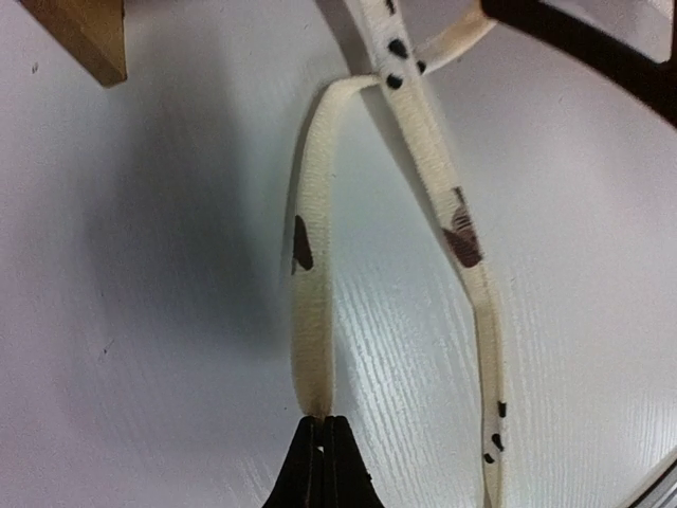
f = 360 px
What distance is the surface at (613,409) from the camera at (millimeters)?
=> 132 millimeters.
What distance is the surface at (61,279) from the camera at (millimeters)?
=> 104 millimeters.
What distance is the surface at (97,254) from the camera at (millimeters)?
=> 106 millimeters.
What distance is the surface at (30,319) from the camera at (millimeters)?
=> 102 millimeters.
What distance is the surface at (376,399) from the camera at (millimeters)?
=> 117 millimeters.
